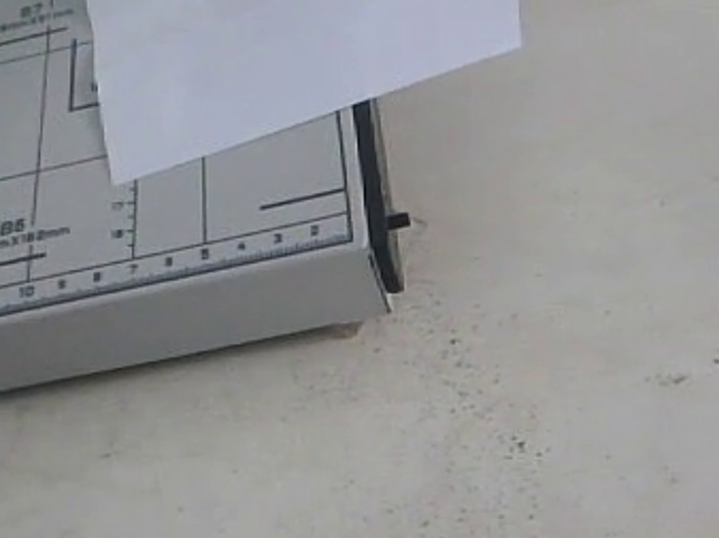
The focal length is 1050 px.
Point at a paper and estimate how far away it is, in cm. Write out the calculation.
Position in the image: (205, 71)
Opposite edges: (97, 68), (518, 8)
Apparent size = √((518 − 97)² + (68 − 8)²) = 425 px
Actual size ≈ 12.9 cm
Depth = focal length × actual size / apparent size = 1050 × 12.9 / 425 = 31.9 cm
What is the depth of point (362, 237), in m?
0.272
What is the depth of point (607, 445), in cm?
27.2
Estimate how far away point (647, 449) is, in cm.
26.9
